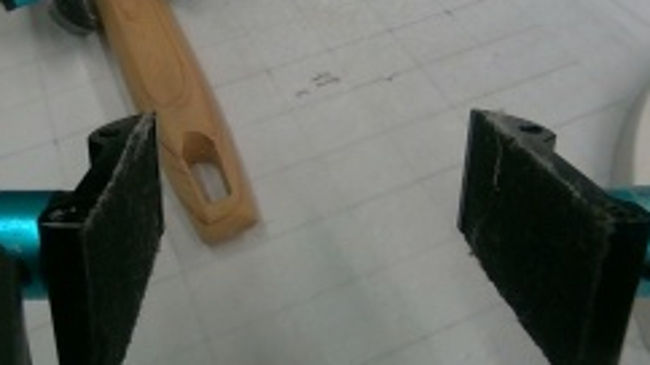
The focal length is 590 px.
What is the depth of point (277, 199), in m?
0.17
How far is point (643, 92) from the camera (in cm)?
17.3
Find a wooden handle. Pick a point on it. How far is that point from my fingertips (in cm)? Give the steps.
Where the fingertips would meet: at (299, 167), depth ≈ 11.2 cm
Wooden handle: at (167, 84), depth ≈ 17.4 cm
Ahead = object depth − fingertip depth = 17.4 − 11.2 = 6.2 cm
Right of the fingertips ≈ -3.4 cm
Down from the fingertips ≈ -2.1 cm
Total distance = √(ahead² + right² + down²) = √(6.2² + (-3.4)² + (-2.1)²) = 7.4 cm
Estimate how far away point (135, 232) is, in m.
0.09
